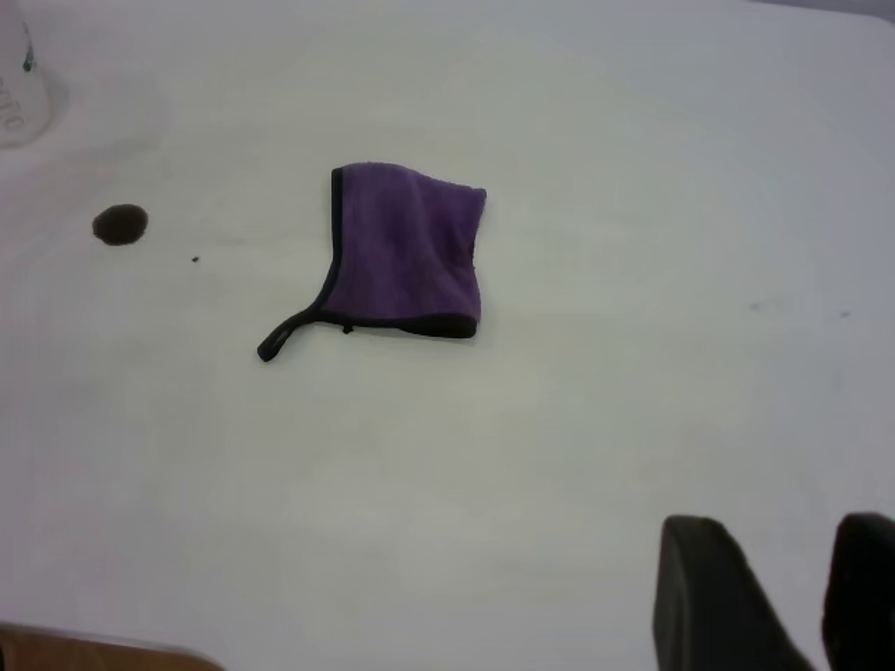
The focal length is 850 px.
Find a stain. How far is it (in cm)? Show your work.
Location: (119, 227)
Opposite edges: (92, 225), (146, 225)
Apparent size = 146 − 92 = 54 px
True size ≈ 3.6 cm
Distance from the camera = focal length × true size / apparent size = 850 × 3.6 / 54 = 56.7 cm
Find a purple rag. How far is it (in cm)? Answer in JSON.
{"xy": [402, 273], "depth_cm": 56.1}
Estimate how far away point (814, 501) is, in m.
0.495
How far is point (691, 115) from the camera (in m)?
0.659
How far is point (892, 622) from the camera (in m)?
0.113
